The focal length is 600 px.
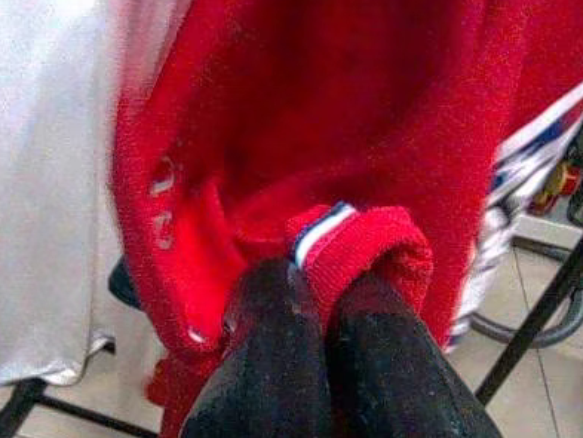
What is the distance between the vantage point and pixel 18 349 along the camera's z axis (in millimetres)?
909

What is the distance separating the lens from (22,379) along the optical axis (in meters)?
0.947

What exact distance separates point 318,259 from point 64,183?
0.708 meters

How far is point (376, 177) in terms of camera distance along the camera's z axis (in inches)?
4.35

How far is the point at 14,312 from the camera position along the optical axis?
33.89 inches

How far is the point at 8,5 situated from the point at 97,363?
0.630 m

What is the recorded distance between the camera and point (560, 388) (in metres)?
1.132

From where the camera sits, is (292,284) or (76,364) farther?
(76,364)

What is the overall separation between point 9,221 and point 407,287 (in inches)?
29.83

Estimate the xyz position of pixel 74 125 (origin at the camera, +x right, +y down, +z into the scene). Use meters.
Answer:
(-0.247, -0.106, 0.677)

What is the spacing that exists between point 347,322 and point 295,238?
17 mm

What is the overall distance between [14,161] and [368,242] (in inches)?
27.46

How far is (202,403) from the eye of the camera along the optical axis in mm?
65

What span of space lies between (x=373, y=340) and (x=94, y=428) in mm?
966

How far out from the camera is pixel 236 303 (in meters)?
0.077

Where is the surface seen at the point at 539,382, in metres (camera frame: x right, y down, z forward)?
(0.464, 0.307, 1.137)

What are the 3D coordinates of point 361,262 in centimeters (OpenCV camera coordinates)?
(1.0, 0.6, 8.5)

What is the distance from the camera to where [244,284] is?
0.261 feet

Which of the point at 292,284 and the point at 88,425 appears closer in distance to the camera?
the point at 292,284

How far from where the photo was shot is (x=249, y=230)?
0.118 metres
